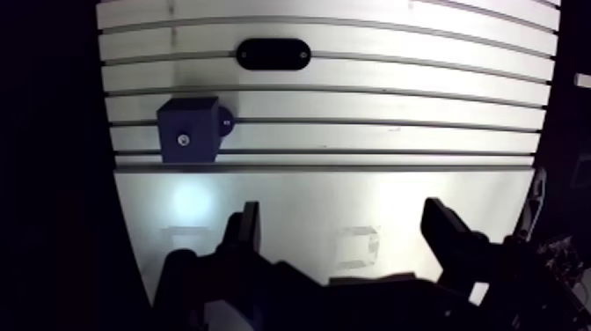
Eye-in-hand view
Prompt: To reach the block @ x=188, y=130 in this image, which way should the holder @ x=273, y=54 go vertically? Answer in JSON.
Response: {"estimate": "down"}

Prompt: Right or left? Which way must the block @ x=188, y=130 be moved for it to appear horizontally centred in the photo? Answer in JSON.
Response: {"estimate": "right"}

